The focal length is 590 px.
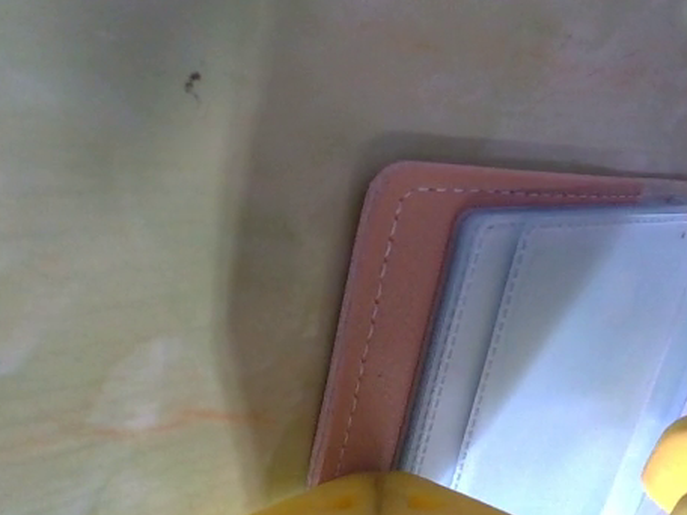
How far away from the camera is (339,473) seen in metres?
0.09

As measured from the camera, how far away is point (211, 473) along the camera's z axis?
77mm

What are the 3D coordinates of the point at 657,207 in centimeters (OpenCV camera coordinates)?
(5.8, -0.9, 10.6)

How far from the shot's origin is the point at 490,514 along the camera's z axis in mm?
73

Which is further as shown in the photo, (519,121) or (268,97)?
(519,121)

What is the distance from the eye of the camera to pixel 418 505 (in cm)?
7.6

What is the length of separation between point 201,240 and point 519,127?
0.162 ft

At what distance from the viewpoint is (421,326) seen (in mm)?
83

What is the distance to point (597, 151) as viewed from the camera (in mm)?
99

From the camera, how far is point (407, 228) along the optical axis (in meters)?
0.07

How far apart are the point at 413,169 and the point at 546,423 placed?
0.07 m

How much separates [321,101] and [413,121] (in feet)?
0.04

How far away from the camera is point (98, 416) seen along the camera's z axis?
65mm

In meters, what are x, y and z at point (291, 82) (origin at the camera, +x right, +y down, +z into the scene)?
(-0.005, -0.018, 0.063)

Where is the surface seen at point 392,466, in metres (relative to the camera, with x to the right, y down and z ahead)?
(0.008, 0.033, 0.091)

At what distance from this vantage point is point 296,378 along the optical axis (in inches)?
3.12

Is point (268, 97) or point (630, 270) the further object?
point (630, 270)

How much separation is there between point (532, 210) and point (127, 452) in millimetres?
63

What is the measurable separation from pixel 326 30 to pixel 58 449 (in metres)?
0.05

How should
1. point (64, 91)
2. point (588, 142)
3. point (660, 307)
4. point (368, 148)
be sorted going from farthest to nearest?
1. point (660, 307)
2. point (588, 142)
3. point (368, 148)
4. point (64, 91)

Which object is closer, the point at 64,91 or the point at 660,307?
the point at 64,91

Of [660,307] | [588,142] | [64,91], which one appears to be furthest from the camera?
[660,307]
